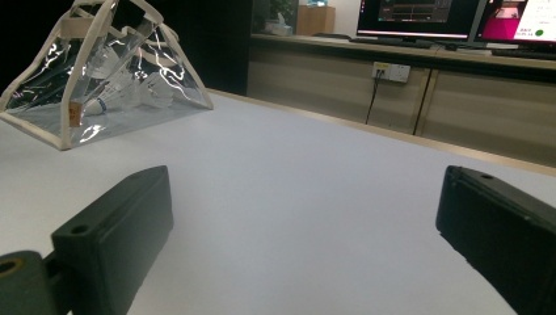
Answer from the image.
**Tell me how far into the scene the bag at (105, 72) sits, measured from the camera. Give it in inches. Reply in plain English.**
The bag at (105, 72) has a depth from the camera of 14.2 in.

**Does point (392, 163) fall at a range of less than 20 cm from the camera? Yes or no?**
No

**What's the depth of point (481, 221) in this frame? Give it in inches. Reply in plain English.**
Point (481, 221) appears at a camera distance of 2.7 in.

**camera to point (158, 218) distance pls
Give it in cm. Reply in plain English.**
In camera coordinates, point (158, 218) has a depth of 7.8 cm.

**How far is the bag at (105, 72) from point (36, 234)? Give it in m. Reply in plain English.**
The segment joining the bag at (105, 72) and point (36, 234) has a length of 0.225 m.

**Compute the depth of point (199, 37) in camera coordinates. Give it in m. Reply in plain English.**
Point (199, 37) sits 1.080 m from the camera.

